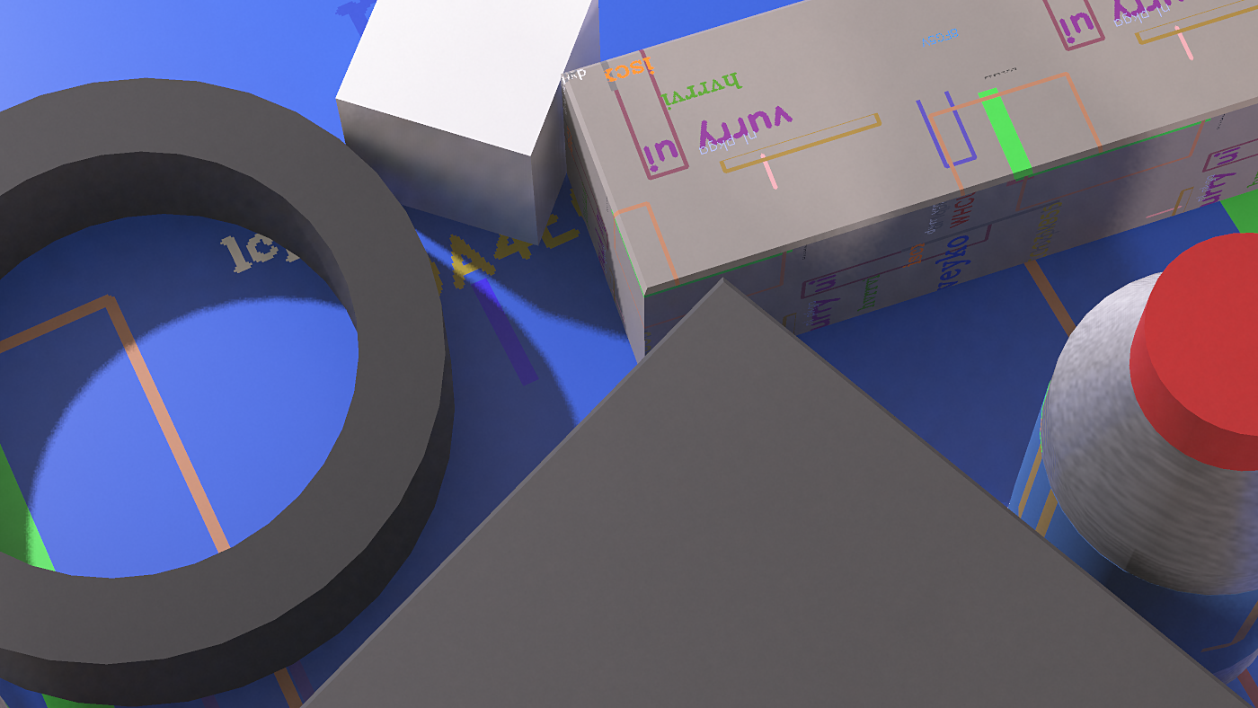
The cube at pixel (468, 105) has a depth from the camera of 46cm.
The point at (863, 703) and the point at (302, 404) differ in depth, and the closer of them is the point at (863, 703).
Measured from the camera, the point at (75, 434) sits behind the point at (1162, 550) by 8cm.
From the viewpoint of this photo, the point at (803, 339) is 48cm away.
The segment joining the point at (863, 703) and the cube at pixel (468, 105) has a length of 14cm.
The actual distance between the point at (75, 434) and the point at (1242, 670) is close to 20cm.
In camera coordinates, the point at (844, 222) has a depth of 45cm.
